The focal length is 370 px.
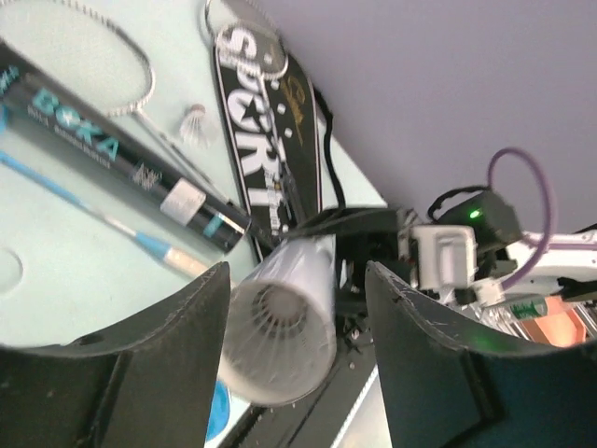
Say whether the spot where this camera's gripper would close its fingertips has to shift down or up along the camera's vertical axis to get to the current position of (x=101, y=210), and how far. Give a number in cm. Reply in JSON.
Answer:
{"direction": "up", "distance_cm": 4.0}

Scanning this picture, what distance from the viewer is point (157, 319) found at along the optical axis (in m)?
0.087

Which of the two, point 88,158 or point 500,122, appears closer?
point 88,158

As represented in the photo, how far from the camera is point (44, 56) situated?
54.1 centimetres

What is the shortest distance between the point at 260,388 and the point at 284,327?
2.11 inches

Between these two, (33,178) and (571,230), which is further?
(571,230)

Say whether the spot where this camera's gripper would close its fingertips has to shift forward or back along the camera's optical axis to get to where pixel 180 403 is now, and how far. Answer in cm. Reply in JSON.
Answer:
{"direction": "back", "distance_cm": 6.5}

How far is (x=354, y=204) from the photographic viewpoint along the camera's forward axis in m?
0.802

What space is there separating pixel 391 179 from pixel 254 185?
40.1 cm

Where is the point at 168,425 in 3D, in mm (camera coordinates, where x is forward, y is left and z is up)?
(78, 29, -43)

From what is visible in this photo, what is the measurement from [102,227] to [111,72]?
27.6cm

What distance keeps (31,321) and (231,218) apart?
27.0 centimetres

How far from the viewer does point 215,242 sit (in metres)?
0.537

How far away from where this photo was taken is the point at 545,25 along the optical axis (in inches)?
23.38

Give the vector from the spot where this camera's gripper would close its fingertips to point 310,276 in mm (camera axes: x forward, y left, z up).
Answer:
(102, -8, -17)

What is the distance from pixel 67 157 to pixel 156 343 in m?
0.538

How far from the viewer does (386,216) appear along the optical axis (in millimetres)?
331

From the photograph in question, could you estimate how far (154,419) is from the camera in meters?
0.071

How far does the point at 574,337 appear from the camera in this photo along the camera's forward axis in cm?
105.0

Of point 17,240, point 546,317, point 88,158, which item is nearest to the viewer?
point 17,240

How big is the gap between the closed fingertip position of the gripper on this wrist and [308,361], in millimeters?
84

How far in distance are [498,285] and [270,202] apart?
432 millimetres

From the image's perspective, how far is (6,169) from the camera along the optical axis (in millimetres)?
458

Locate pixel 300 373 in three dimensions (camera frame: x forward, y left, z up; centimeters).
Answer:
(20.3, 0.1, -8.2)

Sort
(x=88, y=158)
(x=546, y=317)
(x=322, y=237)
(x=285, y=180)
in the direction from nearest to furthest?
(x=322, y=237) < (x=88, y=158) < (x=285, y=180) < (x=546, y=317)

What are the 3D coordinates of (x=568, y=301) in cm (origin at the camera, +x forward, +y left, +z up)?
(55.4, -41.0, -11.4)

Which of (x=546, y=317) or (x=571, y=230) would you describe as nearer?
(x=571, y=230)
